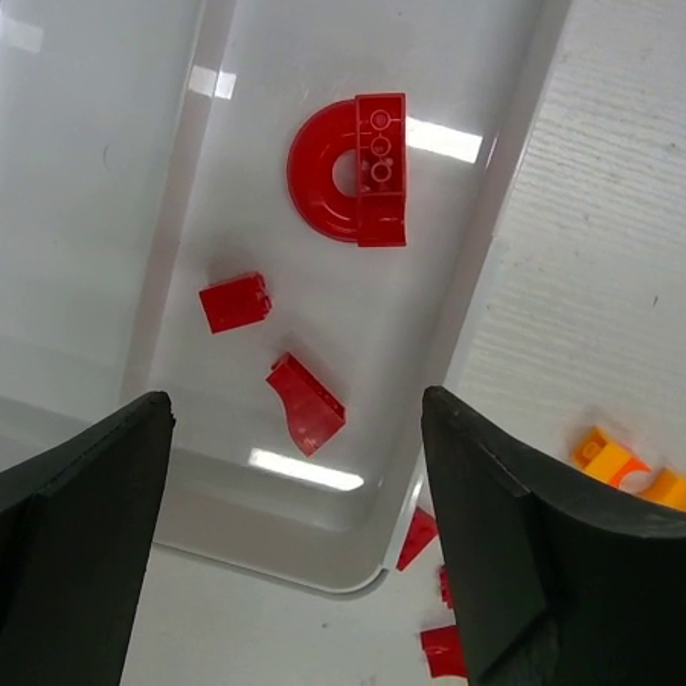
the white tray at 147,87 forward distance from tips along the gripper's pointing direction - 11.7cm
the white tray horizontal side vs hand - Left
TCP lateral offset to the small red lego at 234,304 - Left by 2.4cm
the small red lego at 234,304 depth estimate - 21.1cm
